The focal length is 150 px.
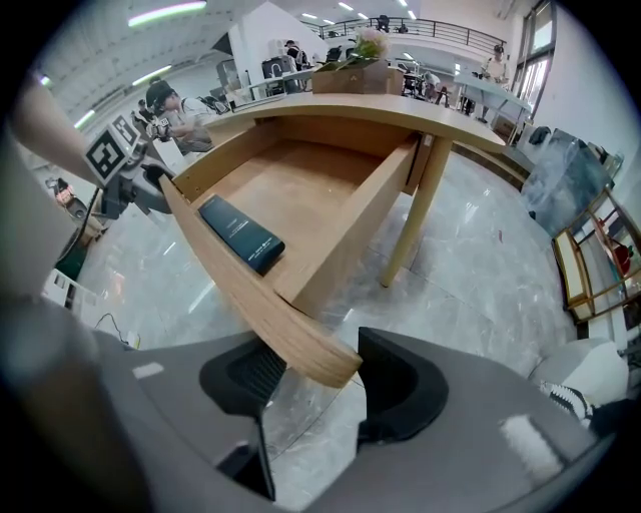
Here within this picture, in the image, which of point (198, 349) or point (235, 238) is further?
point (235, 238)

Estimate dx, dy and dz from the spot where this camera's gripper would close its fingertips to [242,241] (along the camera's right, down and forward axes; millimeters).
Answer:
(-82, -66, 50)

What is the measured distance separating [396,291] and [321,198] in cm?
40.6

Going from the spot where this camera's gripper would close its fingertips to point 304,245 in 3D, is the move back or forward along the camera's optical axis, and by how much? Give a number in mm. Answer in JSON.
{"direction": "forward", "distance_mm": 56}

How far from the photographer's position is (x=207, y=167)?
22.7 cm

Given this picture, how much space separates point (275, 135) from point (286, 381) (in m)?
0.656

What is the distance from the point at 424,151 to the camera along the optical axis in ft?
0.545

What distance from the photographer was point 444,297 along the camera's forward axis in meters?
0.425

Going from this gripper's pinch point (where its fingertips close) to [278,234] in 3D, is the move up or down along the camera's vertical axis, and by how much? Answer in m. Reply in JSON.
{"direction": "up", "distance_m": 0.075}

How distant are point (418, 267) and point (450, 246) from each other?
0.208 metres

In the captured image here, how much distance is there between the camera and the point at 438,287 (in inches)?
17.59

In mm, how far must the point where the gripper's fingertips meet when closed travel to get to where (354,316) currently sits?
363

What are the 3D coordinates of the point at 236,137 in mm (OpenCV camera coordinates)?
(-182, -246, 247)

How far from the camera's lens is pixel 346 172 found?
218mm

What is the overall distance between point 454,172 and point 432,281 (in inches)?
40.21

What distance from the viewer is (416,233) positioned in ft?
0.996

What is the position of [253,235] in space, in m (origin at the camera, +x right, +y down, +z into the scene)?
(-0.076, -0.020, 0.158)

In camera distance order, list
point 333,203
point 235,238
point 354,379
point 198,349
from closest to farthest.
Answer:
point 198,349 → point 235,238 → point 333,203 → point 354,379

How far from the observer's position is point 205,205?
0.195 metres

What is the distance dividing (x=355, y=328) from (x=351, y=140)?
462 millimetres

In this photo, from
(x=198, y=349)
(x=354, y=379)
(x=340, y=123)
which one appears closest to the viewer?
(x=198, y=349)

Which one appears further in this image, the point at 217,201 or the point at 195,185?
the point at 195,185

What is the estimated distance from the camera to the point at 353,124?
213 mm

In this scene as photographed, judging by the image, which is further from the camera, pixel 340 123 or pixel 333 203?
pixel 340 123

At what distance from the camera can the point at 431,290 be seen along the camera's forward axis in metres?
0.444

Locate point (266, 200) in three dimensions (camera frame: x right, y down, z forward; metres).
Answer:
(-0.083, -0.078, 0.209)

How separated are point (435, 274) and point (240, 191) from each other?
24.66 inches
